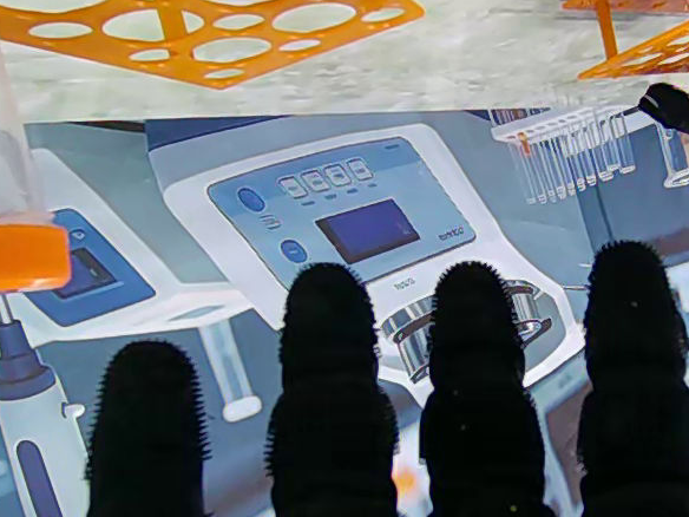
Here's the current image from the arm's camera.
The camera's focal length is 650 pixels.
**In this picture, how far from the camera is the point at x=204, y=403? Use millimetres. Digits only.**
649

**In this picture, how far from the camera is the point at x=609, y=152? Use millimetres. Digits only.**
1204

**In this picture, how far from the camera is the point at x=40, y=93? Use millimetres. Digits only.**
437

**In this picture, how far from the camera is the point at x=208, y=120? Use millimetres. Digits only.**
730

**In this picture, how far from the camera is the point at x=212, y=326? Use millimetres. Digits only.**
672

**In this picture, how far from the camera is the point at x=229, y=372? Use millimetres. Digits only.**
667

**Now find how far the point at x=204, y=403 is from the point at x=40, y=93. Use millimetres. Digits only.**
321

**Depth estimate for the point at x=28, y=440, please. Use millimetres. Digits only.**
574

